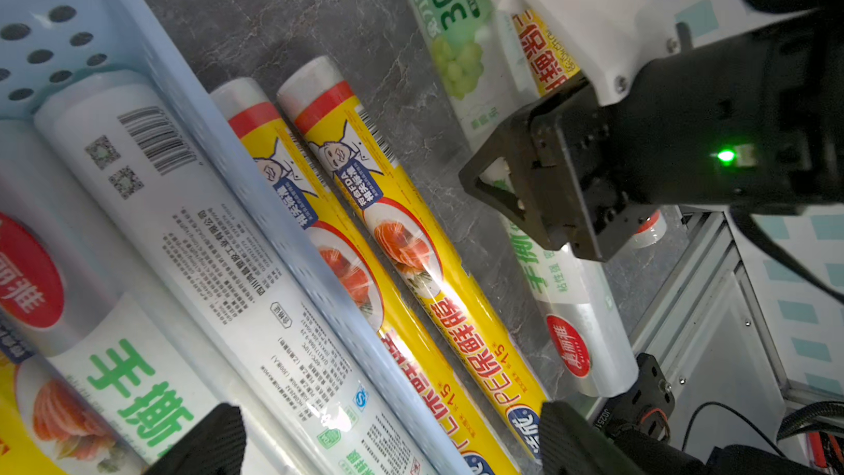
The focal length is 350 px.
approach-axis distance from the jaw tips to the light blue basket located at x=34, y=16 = 6.5 cm
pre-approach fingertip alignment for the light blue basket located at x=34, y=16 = 11.2 cm left / 9.5 cm up
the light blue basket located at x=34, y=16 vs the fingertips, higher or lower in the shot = higher
